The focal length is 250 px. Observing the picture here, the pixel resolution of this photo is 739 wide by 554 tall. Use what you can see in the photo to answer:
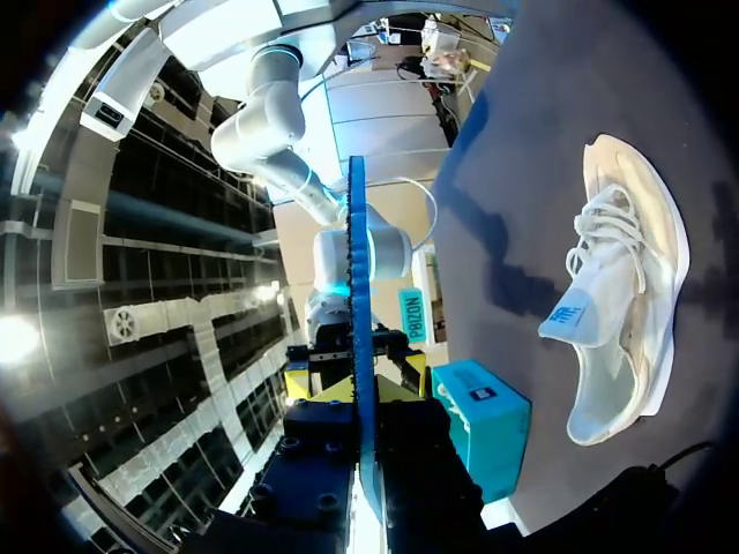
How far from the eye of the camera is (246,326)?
540.7 centimetres

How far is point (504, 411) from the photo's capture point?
37.0 cm

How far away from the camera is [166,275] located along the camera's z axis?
3.345 meters

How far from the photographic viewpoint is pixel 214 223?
4.328m

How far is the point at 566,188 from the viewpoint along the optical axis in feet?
0.750

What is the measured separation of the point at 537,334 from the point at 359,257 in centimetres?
42.1

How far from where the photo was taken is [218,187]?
4.705 metres

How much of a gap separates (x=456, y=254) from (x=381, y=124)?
2.003 meters

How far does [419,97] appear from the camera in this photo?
2049 mm

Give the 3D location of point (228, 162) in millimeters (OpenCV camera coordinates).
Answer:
(-267, -232, 371)

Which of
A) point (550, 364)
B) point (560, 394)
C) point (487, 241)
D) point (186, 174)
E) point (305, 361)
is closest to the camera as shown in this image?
point (305, 361)

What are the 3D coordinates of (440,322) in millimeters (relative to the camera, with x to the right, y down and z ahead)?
(570, 308, 1824)

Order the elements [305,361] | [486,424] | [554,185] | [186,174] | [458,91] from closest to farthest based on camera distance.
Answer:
[305,361] < [554,185] < [486,424] < [458,91] < [186,174]

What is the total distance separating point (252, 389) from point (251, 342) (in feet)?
3.910

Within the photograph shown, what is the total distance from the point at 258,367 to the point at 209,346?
5.453 feet

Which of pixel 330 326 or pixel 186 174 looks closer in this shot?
pixel 330 326

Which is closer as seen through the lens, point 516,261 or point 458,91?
point 516,261

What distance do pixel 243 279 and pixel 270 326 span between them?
1.595 meters

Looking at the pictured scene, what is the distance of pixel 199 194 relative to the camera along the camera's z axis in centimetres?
408.8

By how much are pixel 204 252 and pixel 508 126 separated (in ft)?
18.074

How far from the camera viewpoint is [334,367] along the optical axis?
267 millimetres

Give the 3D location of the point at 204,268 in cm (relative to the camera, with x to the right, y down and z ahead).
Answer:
(-342.5, -30.9, 433.5)
